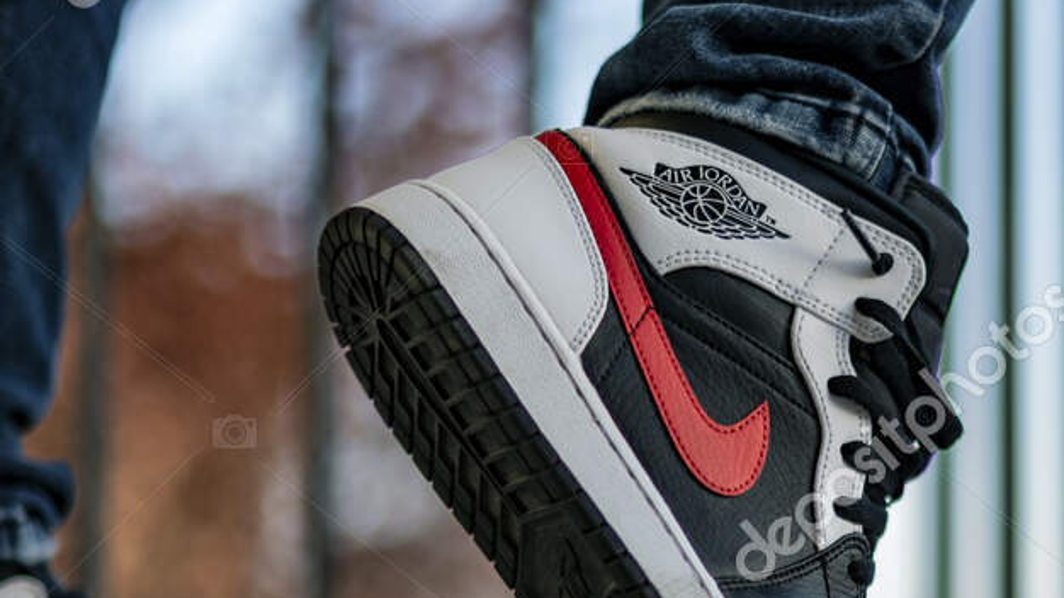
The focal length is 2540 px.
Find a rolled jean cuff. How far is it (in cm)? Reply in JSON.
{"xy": [801, 126], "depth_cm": 80.7}
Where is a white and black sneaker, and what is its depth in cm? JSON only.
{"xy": [687, 478], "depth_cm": 78.2}
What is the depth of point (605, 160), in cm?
79.6
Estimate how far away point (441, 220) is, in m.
0.774
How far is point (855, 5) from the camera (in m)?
0.801
